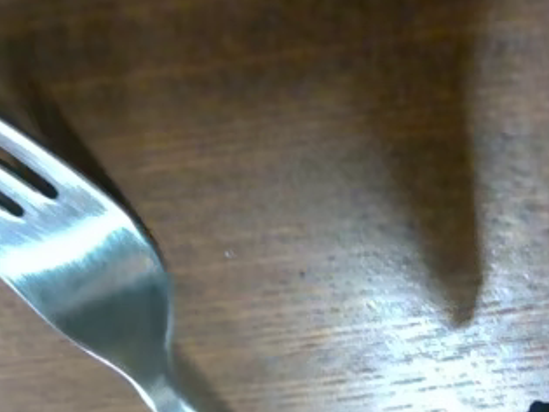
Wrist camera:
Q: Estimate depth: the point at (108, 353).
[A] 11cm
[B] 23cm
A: A
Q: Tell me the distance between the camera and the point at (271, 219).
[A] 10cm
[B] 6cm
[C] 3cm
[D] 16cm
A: A
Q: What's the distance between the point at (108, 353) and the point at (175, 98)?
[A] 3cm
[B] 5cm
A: B
